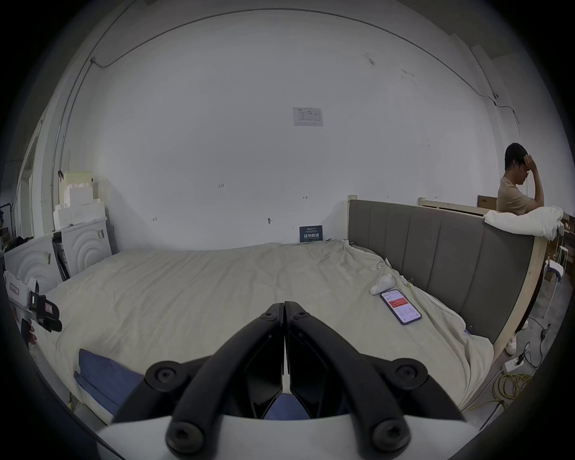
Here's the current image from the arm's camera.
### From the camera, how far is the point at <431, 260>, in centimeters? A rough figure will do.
about 43 centimeters

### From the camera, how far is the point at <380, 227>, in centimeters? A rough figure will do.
about 77 centimeters

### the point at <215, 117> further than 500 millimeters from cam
yes

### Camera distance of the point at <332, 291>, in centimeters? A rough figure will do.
about 58 centimeters

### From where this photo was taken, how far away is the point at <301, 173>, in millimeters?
about 1191 millimeters

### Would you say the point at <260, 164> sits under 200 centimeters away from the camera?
yes

